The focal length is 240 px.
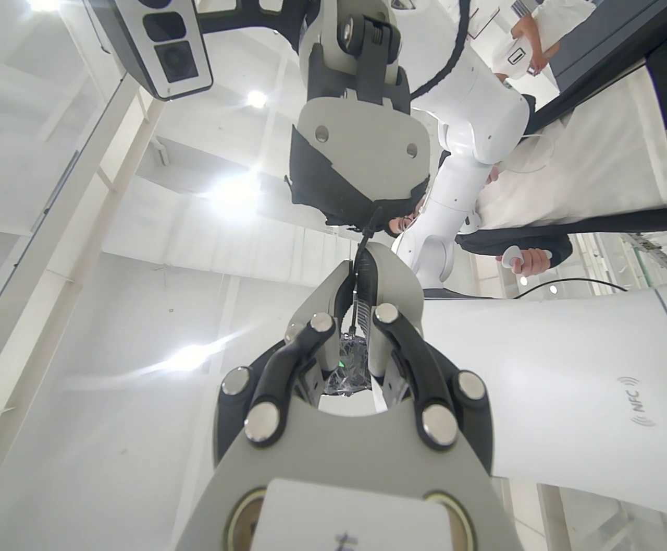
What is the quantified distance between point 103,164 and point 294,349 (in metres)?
5.671

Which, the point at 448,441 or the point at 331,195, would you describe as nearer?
the point at 448,441

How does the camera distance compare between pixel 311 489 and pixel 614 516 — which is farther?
pixel 614 516

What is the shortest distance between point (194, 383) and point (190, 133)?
472.9 cm

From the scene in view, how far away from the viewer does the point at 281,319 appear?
4.951 meters

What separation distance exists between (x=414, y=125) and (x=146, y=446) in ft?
16.792

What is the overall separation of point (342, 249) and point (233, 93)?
4001 mm

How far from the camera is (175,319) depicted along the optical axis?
406.7 centimetres

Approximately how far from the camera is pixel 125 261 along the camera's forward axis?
405.3 cm

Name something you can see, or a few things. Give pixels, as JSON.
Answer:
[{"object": "black zip tie", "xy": [365, 241]}]

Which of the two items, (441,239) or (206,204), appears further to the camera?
(206,204)

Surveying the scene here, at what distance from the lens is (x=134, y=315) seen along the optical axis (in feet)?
12.473

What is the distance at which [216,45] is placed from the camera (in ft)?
15.424

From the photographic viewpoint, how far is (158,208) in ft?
14.284

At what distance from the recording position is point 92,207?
3869 mm

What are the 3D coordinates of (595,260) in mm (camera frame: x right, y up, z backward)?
(4049, -52, -3883)

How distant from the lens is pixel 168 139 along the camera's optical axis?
4.593m

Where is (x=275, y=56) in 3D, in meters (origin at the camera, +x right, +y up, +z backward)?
(-1.686, 4.324, -5.003)
